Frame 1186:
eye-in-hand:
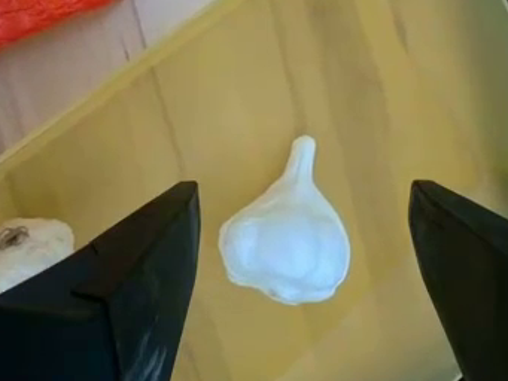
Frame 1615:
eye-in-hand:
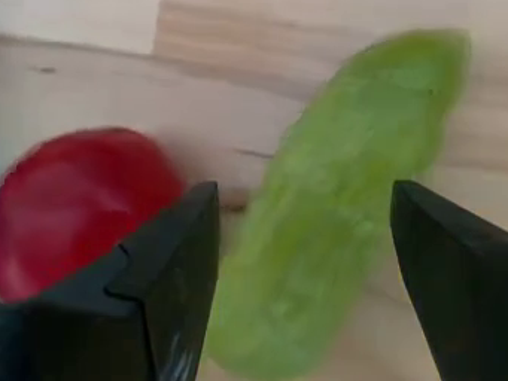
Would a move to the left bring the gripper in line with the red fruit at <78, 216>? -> yep
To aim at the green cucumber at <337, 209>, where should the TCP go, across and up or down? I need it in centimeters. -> To face the green cucumber at <337, 209> head-on, the hand should translate 1.4 cm to the right and 2.1 cm down.
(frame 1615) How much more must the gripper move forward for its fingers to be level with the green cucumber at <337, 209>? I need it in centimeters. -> Along the tool axis, the green cucumber at <337, 209> sits beyond the tool tip by 3.2 cm.
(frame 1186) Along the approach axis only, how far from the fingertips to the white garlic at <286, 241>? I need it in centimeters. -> The fingertips would come level with the white garlic at <286, 241> after a forward move of 6.6 cm.
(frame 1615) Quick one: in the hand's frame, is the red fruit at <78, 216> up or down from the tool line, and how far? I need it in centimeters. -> The TCP, moving up or down in the tool frame to center on the red fruit at <78, 216>, needs to go 2.3 cm down.
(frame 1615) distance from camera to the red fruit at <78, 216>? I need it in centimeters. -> The image puts the red fruit at <78, 216> at a depth of 14.7 cm.
